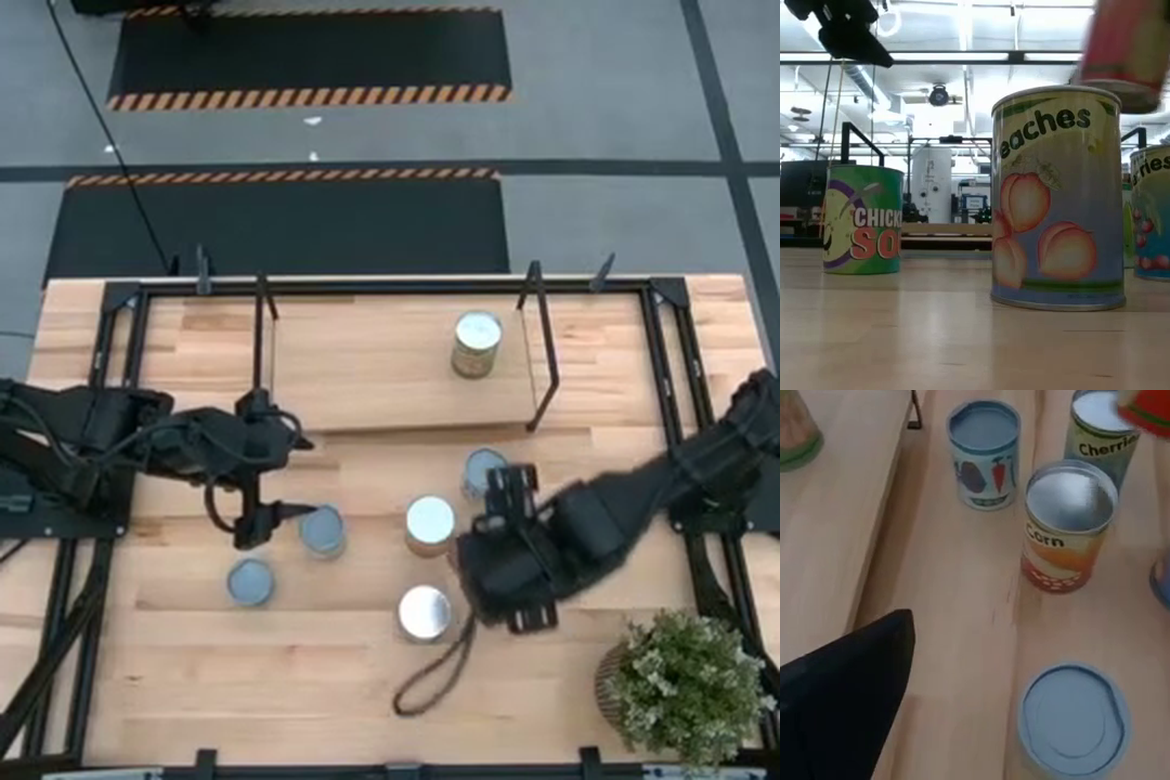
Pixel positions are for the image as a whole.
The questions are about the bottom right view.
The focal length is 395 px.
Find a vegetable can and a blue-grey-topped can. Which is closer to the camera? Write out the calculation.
Vegetable can: pixel (984, 452), depth ≈ 33.2 cm
Blue-grey-topped can: pixel (1072, 714), depth ≈ 23.6 cm
Comparison: 23.6 < 33.2
Closer to the camera: blue-grey-topped can
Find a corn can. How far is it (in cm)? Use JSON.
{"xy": [1071, 525], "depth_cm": 27.9}
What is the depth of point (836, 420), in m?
0.391
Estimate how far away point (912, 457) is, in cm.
43.5
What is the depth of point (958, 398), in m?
0.487
